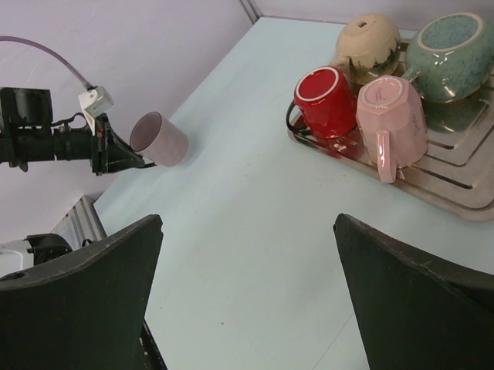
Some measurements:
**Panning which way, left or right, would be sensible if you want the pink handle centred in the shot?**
right

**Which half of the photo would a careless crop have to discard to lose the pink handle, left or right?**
right

